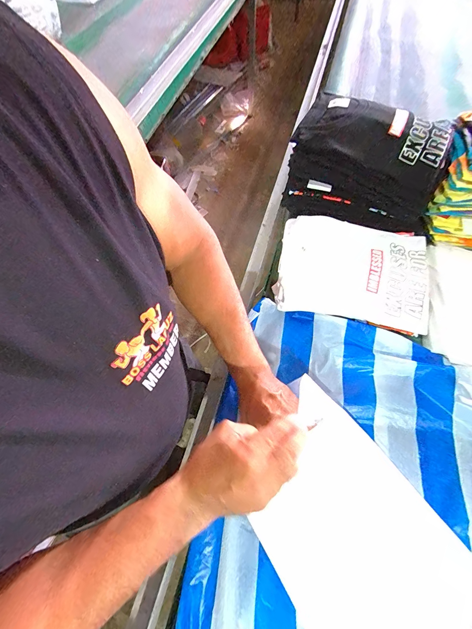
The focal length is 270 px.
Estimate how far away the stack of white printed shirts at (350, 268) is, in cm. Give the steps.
Opposite edges: (279, 259), (428, 286)
Physical span ≈ 31.3 cm
Apparent span = √((428 − 279)² + (286 − 259)²) = 151 px
Distance from the camera = focal length × physical span / apparent span = 270 × 31.3 / 151 = 56.0 cm
